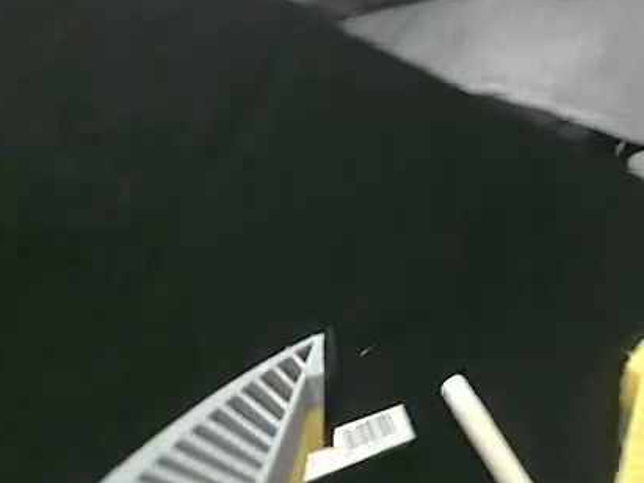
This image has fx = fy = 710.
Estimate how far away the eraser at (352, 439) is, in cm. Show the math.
Real span ≈ 1.7 cm
Opposite edges: (346, 423), (361, 461)
Span in the image = √((361 - 346)² + (461 - 423)²) = 41 px
Depth = focal length · real span / span in the image = 710 · 1.7 / 41 = 29.4 cm
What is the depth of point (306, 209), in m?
0.364
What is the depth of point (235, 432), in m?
0.096
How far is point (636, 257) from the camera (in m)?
0.430
